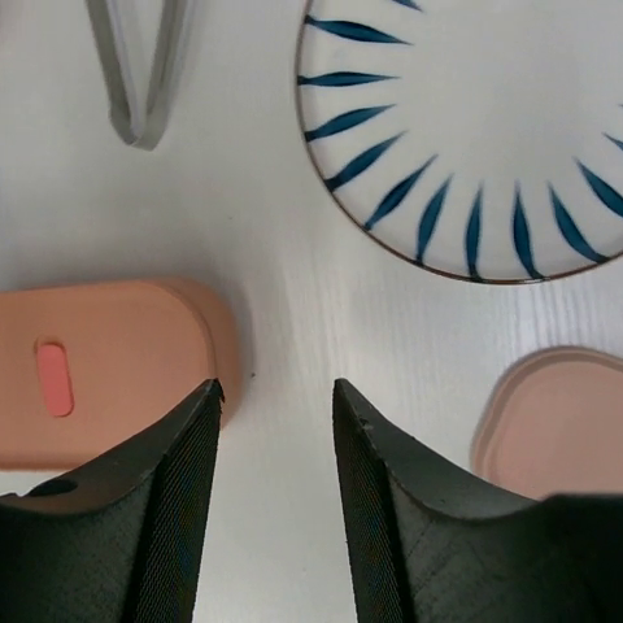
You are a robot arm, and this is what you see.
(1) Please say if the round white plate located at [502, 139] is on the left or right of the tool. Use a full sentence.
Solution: For alignment with the round white plate located at [502, 139], the direction of travel is right.
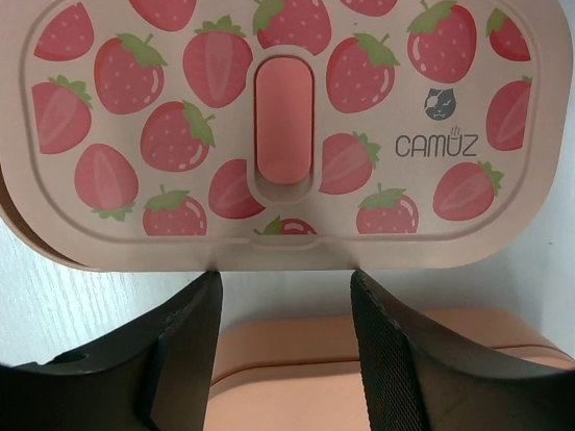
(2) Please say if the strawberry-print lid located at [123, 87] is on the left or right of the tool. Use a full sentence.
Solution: For alignment with the strawberry-print lid located at [123, 87], the direction of travel is left.
